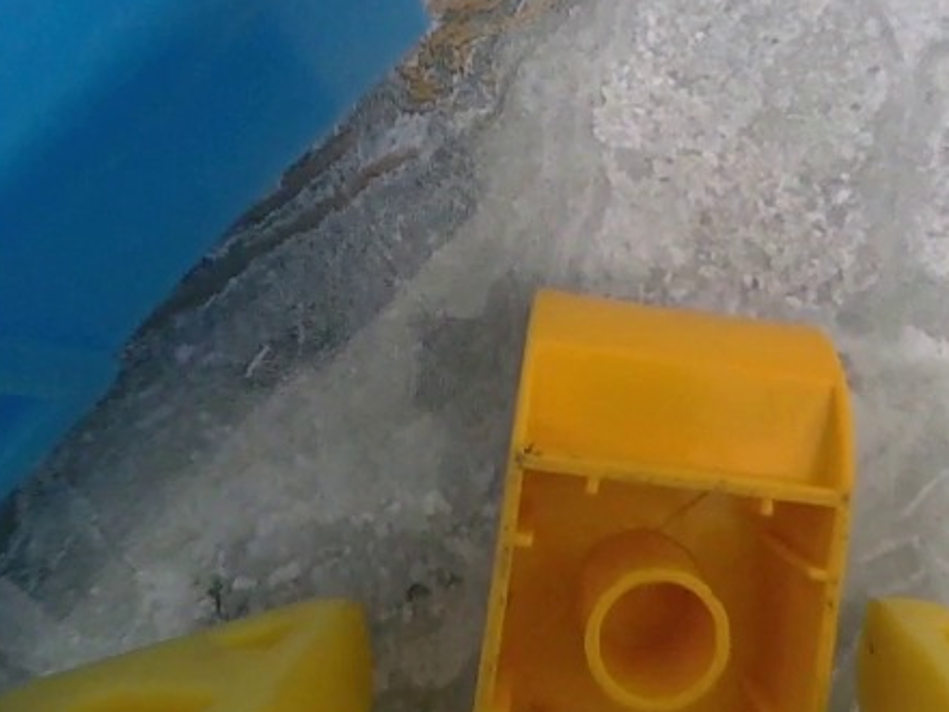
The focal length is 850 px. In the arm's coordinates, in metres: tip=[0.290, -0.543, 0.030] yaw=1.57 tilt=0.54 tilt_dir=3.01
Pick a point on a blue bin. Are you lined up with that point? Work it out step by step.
Blue bin: at (95, 91)
Where the gripper would land: (613, 645)
Offset right in the image: about -0.031 m
Offset up in the image: about 0.042 m
Image right, in the arm's axes = (cos(yaw), sin(yaw)) = (cos(1.57), sin(1.57)) = (0.001, 1.000)
Image up, in the arm's axes = (-sin(yaw), cos(yaw)) = (-1.000, 0.001)
Move = offset right * image right + offset up * image up = -0.031 * (0.001, 1.000) + 0.042 * (-1.000, 0.001) = (-0.042, -0.031) m
Goal = tip + move = (0.290, -0.543) + (-0.042, -0.031) = (0.248, -0.574) m
Length of the move = sqrt((-0.042)^2 + (-0.031)^2) = 0.052 m
Lined up (within 0.02 m)? 0.052 >= 0.02, so no
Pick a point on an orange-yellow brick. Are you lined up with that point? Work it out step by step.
Orange-yellow brick: at (654, 609)
Where the gripper would land: (613, 645)
Offset right in the image: about 0.004 m
Offset up in the image: about 0.005 m
Image right, in the arm's axes = (cos(yaw), sin(yaw)) = (cos(1.57), sin(1.57)) = (0.001, 1.000)
Image up, in the arm's axes = (-sin(yaw), cos(yaw)) = (-1.000, 0.001)
Move = offset right * image right + offset up * image up = 0.004 * (0.001, 1.000) + 0.005 * (-1.000, 0.001) = (-0.005, 0.004) m
Goal = tip + move = (0.290, -0.543) + (-0.005, 0.004) = (0.285, -0.539) m
Length of the move = sqrt((-0.005)^2 + 0.004^2) = 0.006 m
Lined up (within 0.02 m)? 0.006 < 0.02, so yes
